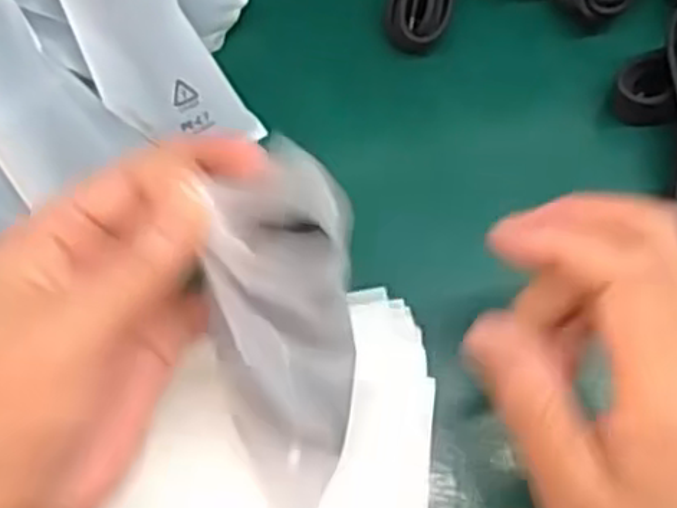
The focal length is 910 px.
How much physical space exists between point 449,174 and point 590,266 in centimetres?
17.1

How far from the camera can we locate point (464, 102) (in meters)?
0.437

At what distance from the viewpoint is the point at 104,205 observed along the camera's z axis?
0.932 feet

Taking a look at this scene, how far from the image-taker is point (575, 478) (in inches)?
10.66

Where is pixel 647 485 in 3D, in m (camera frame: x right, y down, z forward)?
(0.088, 0.064, 0.264)

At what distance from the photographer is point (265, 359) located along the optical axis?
304 millimetres

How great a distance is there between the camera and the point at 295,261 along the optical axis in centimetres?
29.1

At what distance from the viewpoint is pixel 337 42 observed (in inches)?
17.56

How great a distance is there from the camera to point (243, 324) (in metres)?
0.295

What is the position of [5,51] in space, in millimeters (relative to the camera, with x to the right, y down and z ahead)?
(-141, -87, 386)

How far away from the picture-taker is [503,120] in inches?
17.09

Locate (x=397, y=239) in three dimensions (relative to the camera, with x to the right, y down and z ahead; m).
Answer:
(0.027, -0.008, 0.416)

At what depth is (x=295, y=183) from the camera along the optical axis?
0.286m
